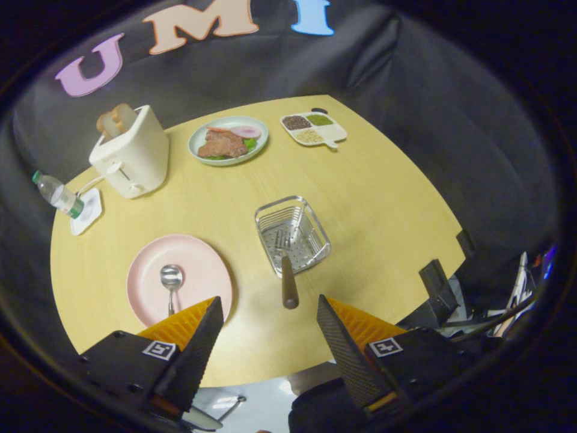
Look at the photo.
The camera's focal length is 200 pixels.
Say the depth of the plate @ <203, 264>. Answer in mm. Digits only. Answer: 302
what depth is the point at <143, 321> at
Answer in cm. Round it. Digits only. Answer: 21
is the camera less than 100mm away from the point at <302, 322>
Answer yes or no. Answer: No.
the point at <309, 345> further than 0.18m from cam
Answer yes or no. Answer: Yes.
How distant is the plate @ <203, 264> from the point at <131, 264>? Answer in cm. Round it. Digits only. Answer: 14
